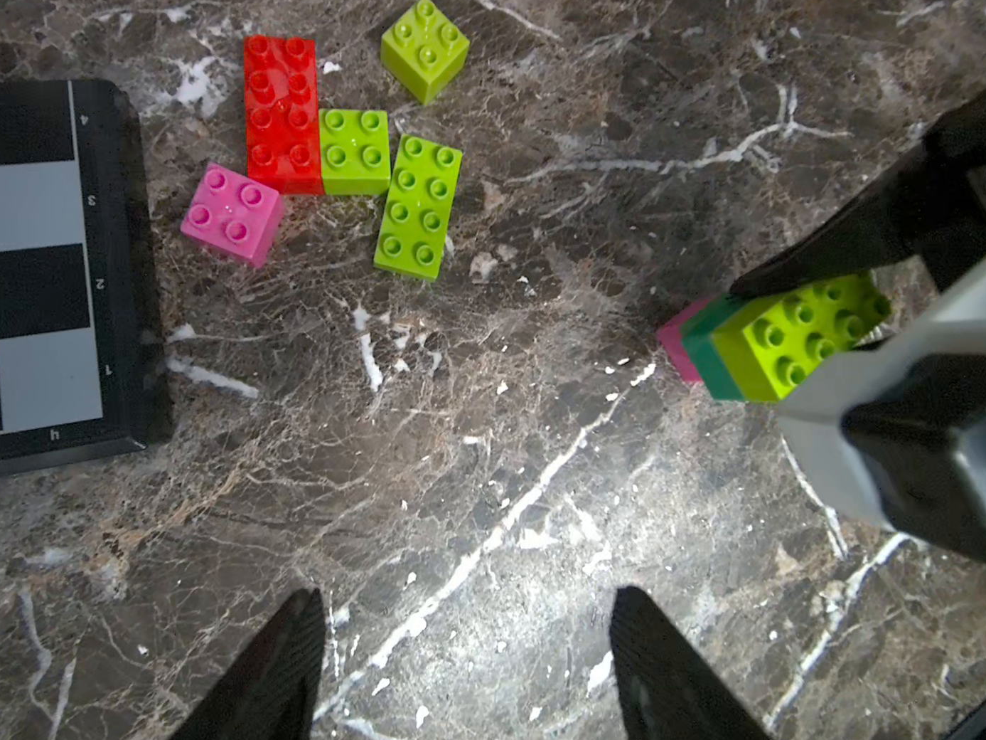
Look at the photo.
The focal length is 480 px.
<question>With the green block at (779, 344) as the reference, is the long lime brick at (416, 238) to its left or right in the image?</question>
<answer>Left.</answer>
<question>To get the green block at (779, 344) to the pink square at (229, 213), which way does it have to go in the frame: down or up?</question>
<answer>Up.</answer>
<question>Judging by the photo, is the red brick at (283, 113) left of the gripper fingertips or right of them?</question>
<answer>Left.</answer>
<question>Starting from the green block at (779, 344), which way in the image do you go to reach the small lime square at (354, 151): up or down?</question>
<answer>Up.</answer>
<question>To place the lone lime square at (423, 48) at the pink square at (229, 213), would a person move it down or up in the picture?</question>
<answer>Down.</answer>
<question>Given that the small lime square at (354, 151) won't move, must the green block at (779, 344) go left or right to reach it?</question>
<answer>Left.</answer>
